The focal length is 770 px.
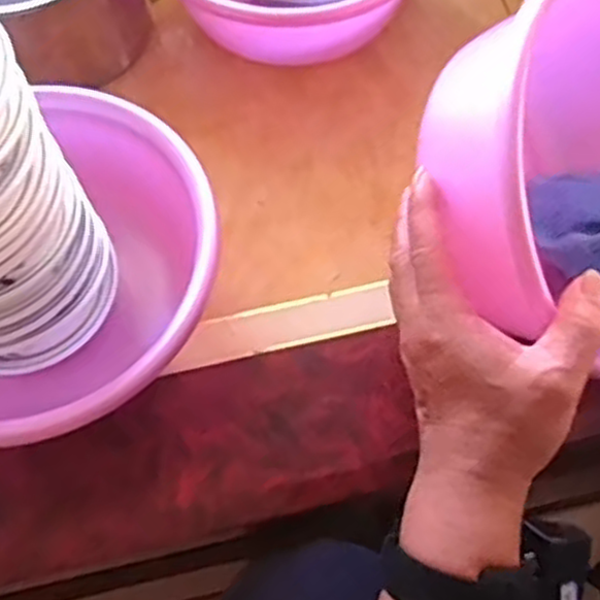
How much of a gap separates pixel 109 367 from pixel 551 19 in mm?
357

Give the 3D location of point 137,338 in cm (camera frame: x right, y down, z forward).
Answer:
(-10.1, 2.4, 49.0)

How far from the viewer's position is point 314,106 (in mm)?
599

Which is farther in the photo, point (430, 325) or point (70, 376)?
point (70, 376)

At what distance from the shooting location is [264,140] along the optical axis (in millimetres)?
583

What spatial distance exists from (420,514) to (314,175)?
0.278m

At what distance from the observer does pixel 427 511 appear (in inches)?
14.36

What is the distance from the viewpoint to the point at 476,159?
14.71 inches

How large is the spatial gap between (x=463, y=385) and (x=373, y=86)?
325mm

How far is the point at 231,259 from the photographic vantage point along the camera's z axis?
53.2cm

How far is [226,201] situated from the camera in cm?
55.5

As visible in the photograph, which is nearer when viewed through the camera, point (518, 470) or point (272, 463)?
point (518, 470)

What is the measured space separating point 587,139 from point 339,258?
0.189 metres

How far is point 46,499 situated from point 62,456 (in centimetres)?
2.6

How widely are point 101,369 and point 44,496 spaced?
3.23 inches

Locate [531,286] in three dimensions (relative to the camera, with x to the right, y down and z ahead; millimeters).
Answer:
(109, -7, 356)

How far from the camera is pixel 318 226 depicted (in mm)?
542

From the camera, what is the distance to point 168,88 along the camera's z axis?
618 millimetres

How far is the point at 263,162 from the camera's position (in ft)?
1.874

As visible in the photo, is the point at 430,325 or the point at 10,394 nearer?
the point at 430,325

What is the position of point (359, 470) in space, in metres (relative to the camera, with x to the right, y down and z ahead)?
(0.036, 0.102, 0.462)
